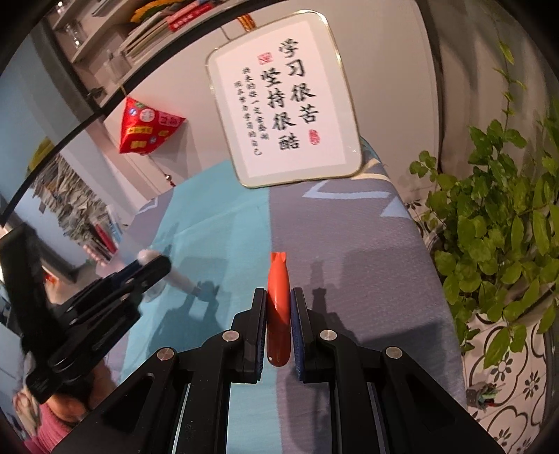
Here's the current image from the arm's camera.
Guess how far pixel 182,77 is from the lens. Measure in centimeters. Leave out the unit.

43.0

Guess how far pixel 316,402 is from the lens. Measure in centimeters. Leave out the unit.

13.0

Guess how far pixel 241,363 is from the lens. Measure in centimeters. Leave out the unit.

6.8

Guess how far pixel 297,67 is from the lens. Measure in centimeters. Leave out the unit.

20.8

